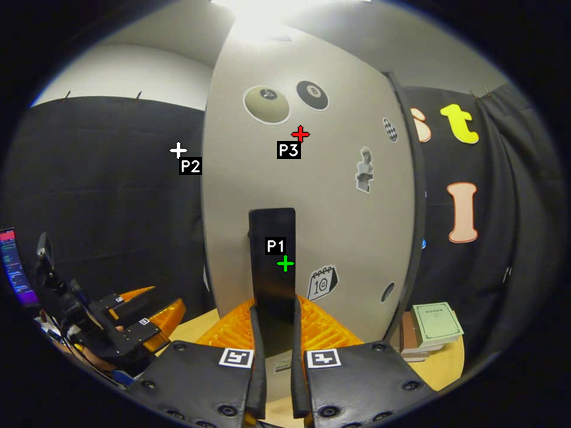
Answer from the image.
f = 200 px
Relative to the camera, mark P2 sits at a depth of twenty-four inches.
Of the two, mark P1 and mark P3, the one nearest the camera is mark P1.
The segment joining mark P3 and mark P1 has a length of five inches.
